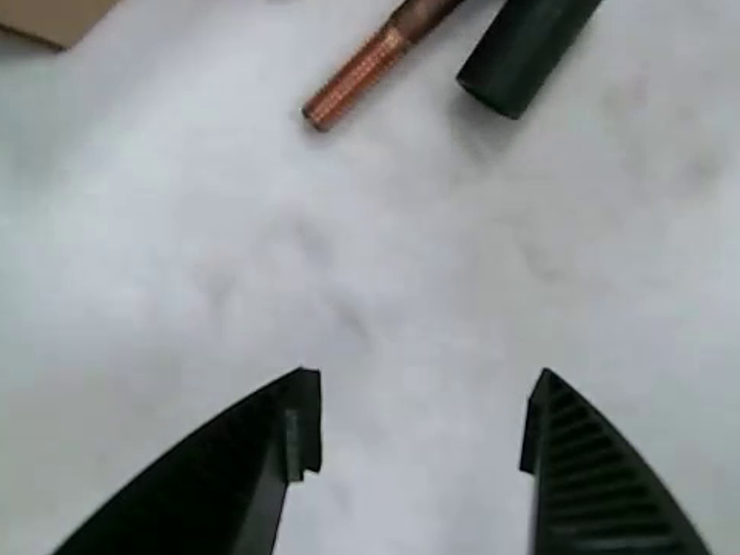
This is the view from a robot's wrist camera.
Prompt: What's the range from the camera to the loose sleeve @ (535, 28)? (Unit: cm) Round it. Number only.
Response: 15

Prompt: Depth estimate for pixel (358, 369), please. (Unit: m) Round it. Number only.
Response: 0.18

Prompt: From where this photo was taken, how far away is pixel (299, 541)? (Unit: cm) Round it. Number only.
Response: 19

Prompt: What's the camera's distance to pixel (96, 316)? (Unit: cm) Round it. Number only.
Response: 19

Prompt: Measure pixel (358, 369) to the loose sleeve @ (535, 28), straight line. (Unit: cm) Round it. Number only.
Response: 9

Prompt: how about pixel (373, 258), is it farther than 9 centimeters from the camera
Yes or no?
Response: yes

